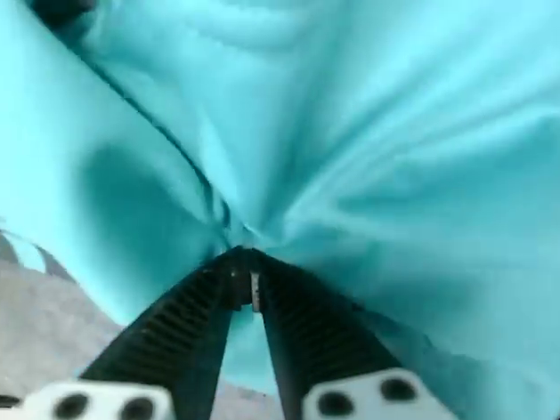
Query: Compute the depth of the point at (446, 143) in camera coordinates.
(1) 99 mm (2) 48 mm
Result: (1)
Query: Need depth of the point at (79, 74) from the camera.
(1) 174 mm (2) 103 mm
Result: (2)
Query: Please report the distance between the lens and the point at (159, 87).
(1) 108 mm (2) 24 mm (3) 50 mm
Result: (1)
